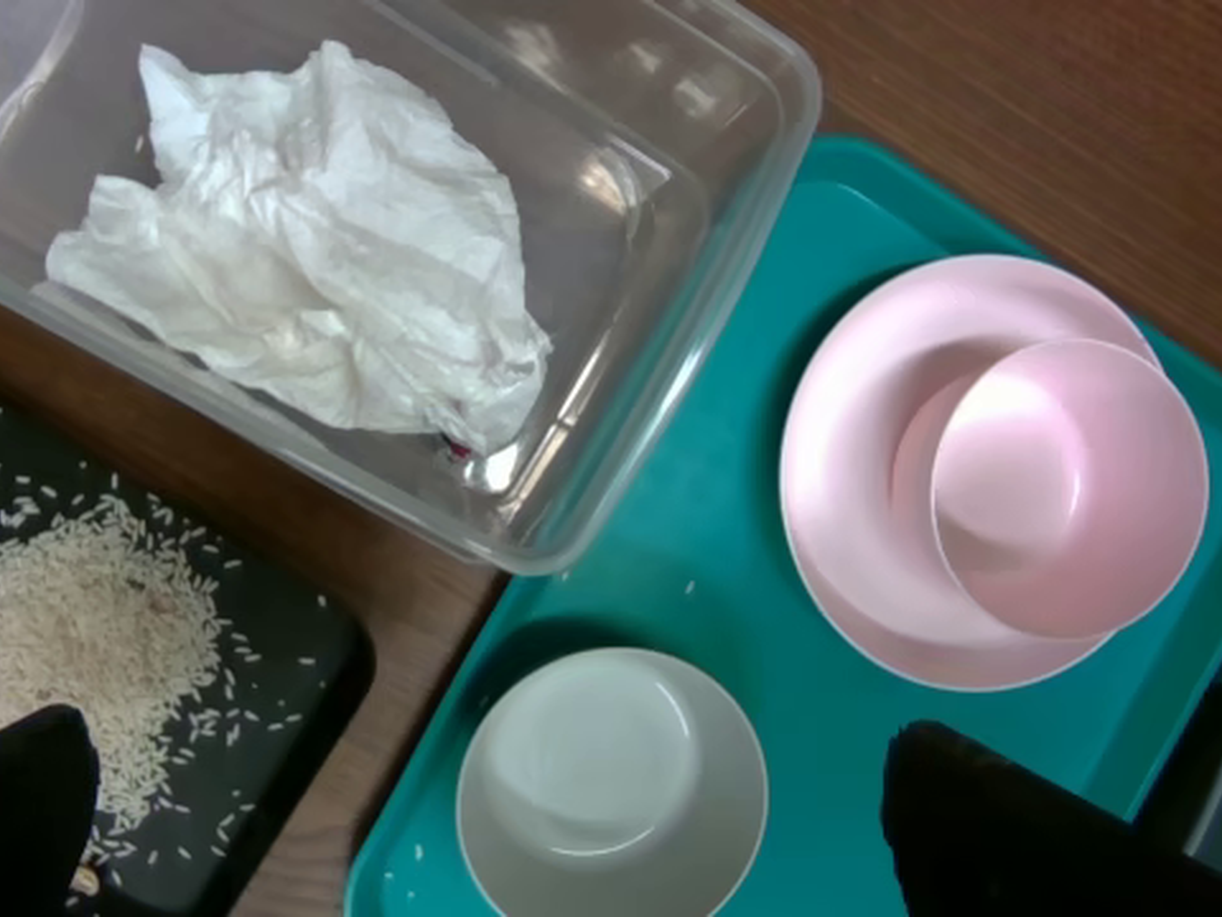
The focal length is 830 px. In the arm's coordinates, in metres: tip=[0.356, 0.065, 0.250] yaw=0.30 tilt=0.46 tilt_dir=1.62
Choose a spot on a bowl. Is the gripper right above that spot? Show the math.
Bowl: pixel (612, 780)
Where the gripper would land: (416, 531)
Offset right in the picture ≈ 0.085 m
Offset up in the picture ≈ -0.107 m
Picture right, in the arm's axes = (cos(yaw), sin(yaw)) = (cos(0.30), sin(0.30)) = (0.955, 0.296)
Picture up, in the arm's axes = (-sin(yaw), cos(yaw)) = (-0.296, 0.955)
Move = offset right * picture right + offset up * picture up = 0.085 * (0.955, 0.296) + (-0.107) * (-0.296, 0.955) = (0.113, -0.077) m
Goal = tip + move = (0.356, 0.065) + (0.113, -0.077) = (0.469, -0.012) m
Distance to move = sqrt(0.113^2 + (-0.077)^2) = 0.137 m
Lined up (within 0.02 m)? 0.137 >= 0.02, so no
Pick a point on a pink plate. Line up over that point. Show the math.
Pink plate: pixel (963, 309)
Where the gripper would land: (416, 531)
Offset right in the picture ≈ 0.237 m
Offset up in the picture ≈ 0.099 m
Picture right, in the arm's axes = (cos(yaw), sin(yaw)) = (cos(0.30), sin(0.30)) = (0.955, 0.296)
Picture up, in the arm's axes = (-sin(yaw), cos(yaw)) = (-0.296, 0.955)
Move = offset right * picture right + offset up * picture up = 0.237 * (0.955, 0.296) + 0.099 * (-0.296, 0.955) = (0.197, 0.165) m
Goal = tip + move = (0.356, 0.065) + (0.197, 0.165) = (0.553, 0.230) m
Distance to move = sqrt(0.197^2 + 0.165^2) = 0.257 m
Lined up already (within 0.02 m)? 0.257 >= 0.02, so no
